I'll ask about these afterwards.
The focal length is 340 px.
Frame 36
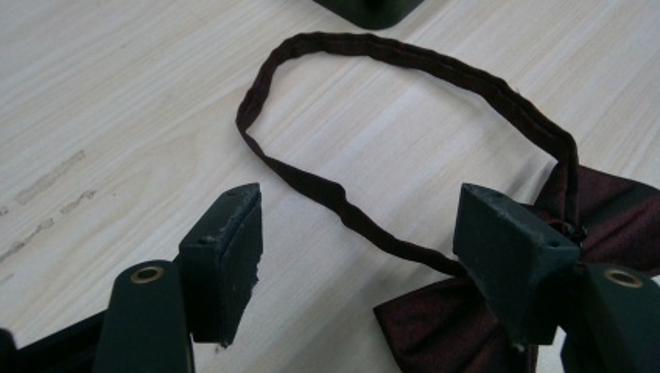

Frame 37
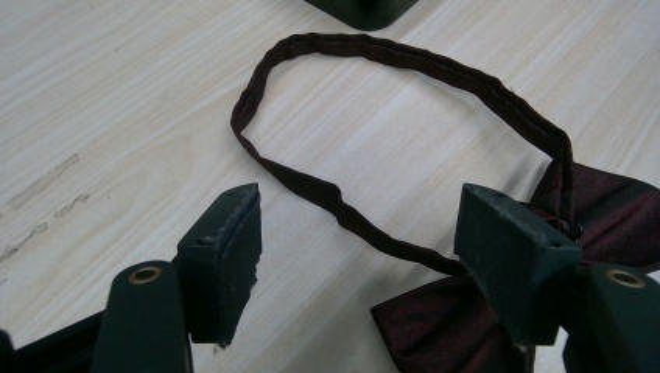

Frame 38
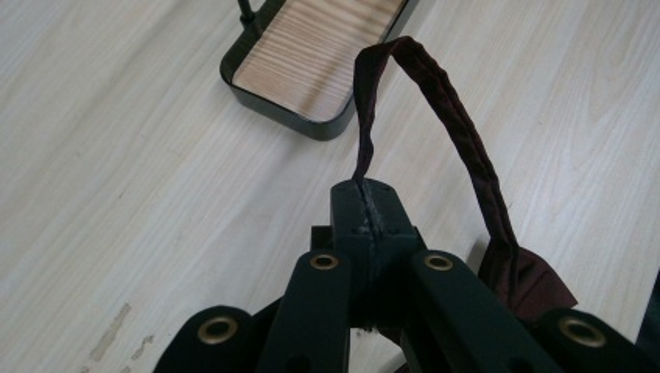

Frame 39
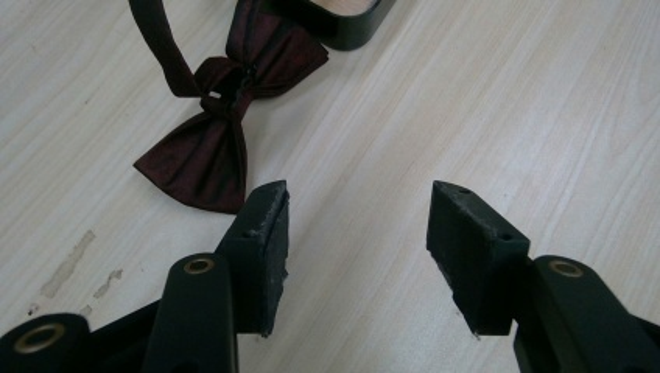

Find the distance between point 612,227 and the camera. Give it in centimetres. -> About 18.2 centimeters.
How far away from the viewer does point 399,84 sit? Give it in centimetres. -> The depth is 20.0 centimeters.
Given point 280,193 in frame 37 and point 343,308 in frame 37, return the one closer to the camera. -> Point 343,308 in frame 37 is nearer.
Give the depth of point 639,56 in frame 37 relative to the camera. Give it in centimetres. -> Roughly 18.0 centimeters.
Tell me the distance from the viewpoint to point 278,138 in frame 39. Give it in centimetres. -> Around 19.2 centimeters.
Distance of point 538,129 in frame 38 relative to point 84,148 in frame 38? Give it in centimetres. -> That's roughly 34.4 centimeters.
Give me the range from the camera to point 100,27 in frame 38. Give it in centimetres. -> That's 29.4 centimeters.
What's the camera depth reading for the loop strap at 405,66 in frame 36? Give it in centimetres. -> 18.8 centimeters from the camera.
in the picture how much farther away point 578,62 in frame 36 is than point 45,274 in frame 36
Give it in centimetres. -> It's 2.8 centimeters deeper.
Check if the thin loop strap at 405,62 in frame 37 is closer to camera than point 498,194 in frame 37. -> no
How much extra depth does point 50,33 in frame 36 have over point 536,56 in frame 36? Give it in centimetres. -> Approximately 3.8 centimeters.
